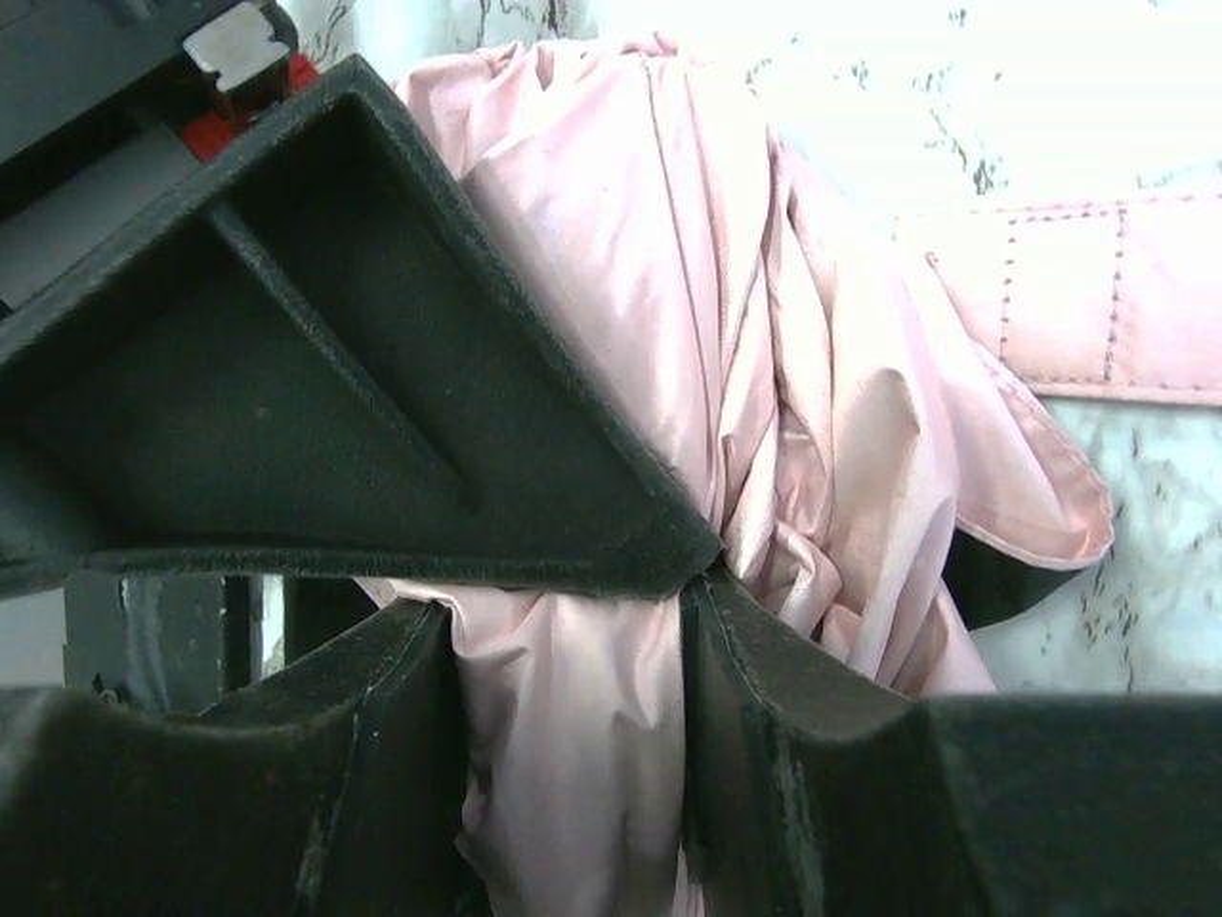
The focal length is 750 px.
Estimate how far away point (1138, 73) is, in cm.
10.6
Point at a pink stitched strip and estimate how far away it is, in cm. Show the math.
Pixel: (1093, 297)
Edge pixels: (1059, 205), (1059, 394)
Size in pixels = 394 - 205 = 189 px
Actual size ≈ 2.9 cm
Distance from the camera = focal length * actual size / size in pixels = 750 * 2.9 / 189 = 11.5 cm
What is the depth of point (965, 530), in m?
0.11
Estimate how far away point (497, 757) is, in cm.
10.5
